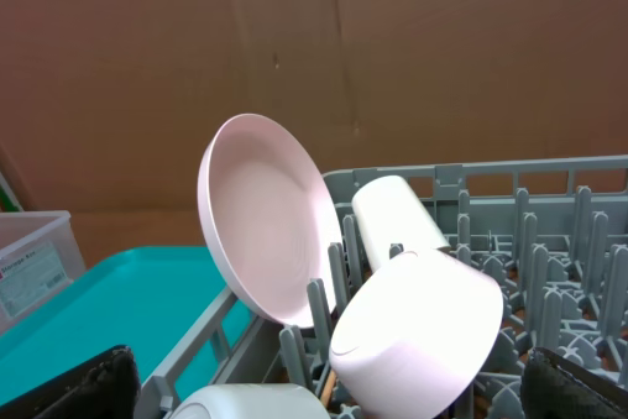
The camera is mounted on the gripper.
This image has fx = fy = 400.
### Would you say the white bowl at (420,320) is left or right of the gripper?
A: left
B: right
B

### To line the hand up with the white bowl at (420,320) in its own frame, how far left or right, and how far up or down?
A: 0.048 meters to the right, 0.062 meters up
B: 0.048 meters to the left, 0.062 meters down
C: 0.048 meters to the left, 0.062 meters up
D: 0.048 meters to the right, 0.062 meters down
D

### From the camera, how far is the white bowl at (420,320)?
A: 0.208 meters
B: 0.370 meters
A

